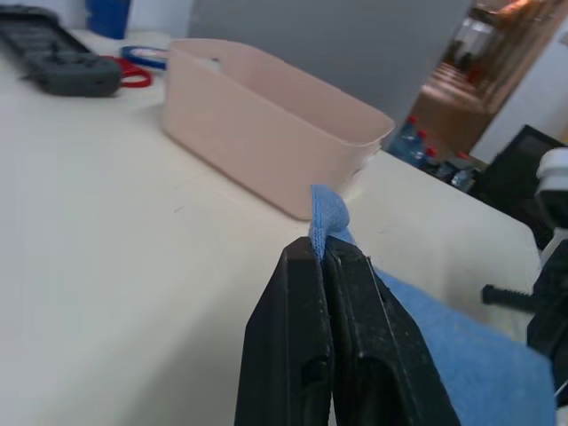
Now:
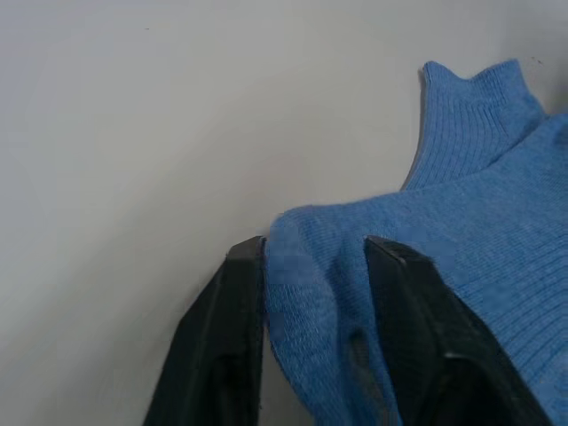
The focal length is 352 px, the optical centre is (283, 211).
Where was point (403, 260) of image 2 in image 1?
on the gripper
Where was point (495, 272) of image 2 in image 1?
out of view
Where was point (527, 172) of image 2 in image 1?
out of view
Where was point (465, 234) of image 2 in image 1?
out of view
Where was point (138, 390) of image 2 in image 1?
out of view
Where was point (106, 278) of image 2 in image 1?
out of view
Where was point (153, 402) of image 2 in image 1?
on the gripper
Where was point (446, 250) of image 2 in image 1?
out of view
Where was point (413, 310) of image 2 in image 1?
on the gripper
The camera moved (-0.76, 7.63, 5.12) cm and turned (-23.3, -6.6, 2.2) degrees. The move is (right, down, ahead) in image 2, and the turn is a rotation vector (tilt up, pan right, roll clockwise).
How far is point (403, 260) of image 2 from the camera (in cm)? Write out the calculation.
Match in image 1: it moves with the camera, so can't triangulate
Depth ≈ 7.5 cm
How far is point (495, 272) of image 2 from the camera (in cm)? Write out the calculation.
Match in image 1: out of view, so can't triangulate
Depth ≈ 12.1 cm
